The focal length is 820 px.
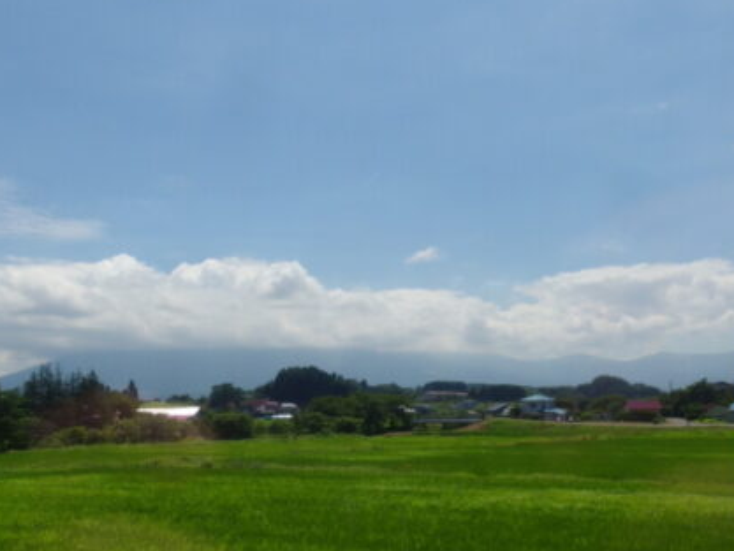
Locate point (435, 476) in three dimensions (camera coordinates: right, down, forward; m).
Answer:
(2.52, 7.41, 29.67)

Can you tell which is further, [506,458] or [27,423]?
[27,423]

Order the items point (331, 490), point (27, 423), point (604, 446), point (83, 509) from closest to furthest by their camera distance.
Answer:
point (83, 509) < point (331, 490) < point (604, 446) < point (27, 423)

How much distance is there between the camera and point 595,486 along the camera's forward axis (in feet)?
81.7

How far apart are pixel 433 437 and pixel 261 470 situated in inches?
1692

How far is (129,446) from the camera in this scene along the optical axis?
64745mm

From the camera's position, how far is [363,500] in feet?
63.7

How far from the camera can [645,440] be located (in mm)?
56641

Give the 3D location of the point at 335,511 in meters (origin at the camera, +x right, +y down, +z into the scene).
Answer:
(-0.67, 4.99, 16.89)

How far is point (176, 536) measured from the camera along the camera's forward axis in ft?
42.0

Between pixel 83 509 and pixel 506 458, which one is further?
pixel 506 458

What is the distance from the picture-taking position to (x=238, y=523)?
14.7 metres

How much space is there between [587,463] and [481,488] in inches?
541

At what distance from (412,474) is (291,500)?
12040 mm

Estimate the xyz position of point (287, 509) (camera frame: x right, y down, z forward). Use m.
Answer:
(-1.71, 5.07, 17.25)

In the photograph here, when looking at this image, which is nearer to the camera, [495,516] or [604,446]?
[495,516]

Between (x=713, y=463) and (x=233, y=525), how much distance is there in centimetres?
2667

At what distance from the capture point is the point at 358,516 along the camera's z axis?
15907 millimetres

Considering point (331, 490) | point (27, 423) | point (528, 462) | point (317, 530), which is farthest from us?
point (27, 423)

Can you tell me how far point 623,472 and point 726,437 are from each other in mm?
33253

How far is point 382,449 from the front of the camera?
171 feet

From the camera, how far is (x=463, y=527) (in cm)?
1415

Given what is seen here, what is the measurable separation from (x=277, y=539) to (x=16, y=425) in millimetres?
66904
